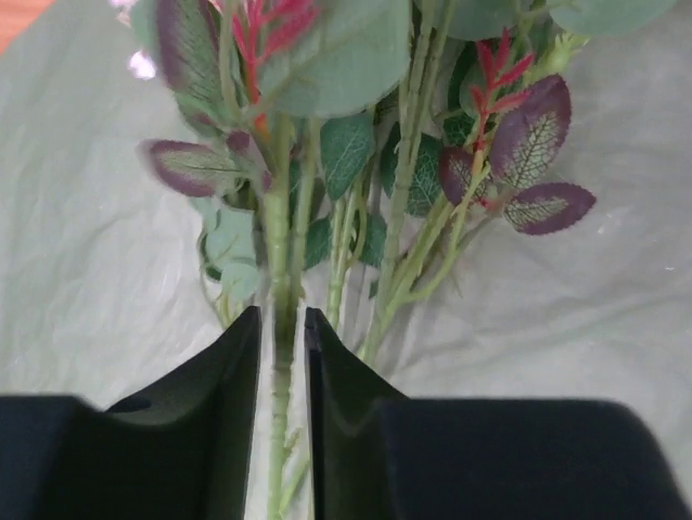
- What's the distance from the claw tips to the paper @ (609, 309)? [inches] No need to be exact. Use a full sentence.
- From the fingertips, the distance to the paper @ (609, 309) comes to 5 inches.
